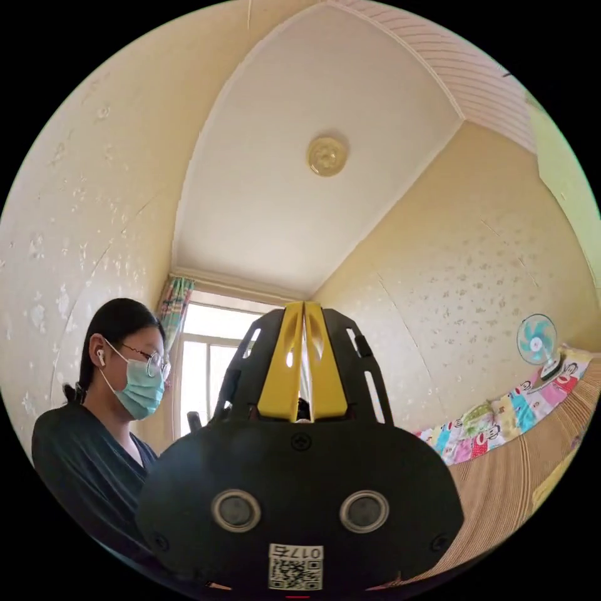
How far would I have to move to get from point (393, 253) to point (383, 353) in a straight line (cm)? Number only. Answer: 115.7
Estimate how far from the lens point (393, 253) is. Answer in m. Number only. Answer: 1.822
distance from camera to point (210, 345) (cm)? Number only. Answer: 219.2
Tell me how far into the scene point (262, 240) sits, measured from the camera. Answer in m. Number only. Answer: 2.052
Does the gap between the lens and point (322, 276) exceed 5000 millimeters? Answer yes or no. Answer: No.
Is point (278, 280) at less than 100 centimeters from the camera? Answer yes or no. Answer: No.
